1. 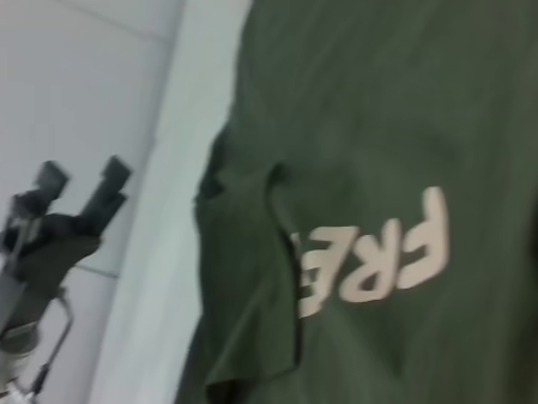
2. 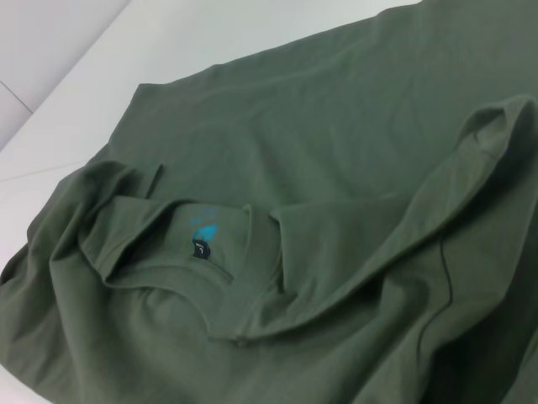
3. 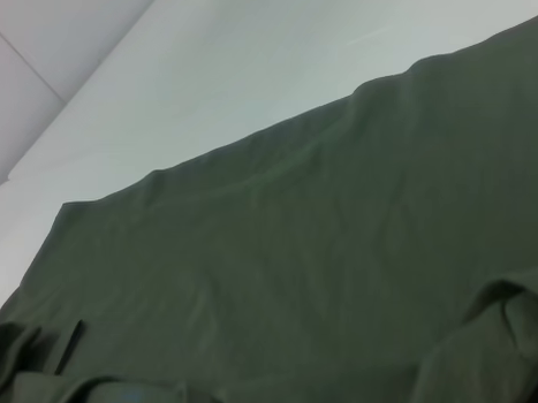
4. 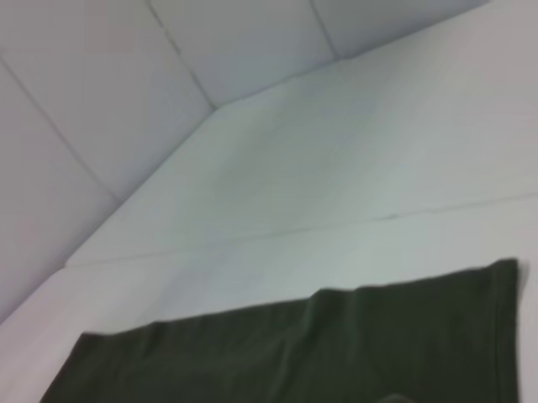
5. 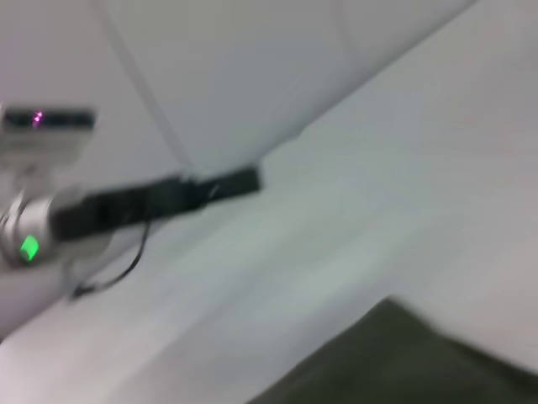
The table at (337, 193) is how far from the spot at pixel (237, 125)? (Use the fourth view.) roughly 0.546 m
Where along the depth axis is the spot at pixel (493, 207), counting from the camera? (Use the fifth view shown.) Roughly 0.489 m.
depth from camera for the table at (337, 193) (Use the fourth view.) The camera is 0.634 m from the table at (337, 193).
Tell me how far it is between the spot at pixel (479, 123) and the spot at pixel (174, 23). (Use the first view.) Around 0.898 m, point to point.
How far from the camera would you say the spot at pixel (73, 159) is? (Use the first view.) About 1.041 m from the camera.
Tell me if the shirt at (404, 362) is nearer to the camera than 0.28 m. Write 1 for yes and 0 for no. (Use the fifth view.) 0
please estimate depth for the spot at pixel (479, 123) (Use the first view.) Somewhere near 0.353 m.
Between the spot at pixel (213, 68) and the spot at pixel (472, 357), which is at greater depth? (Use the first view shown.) The spot at pixel (213, 68) is deeper.
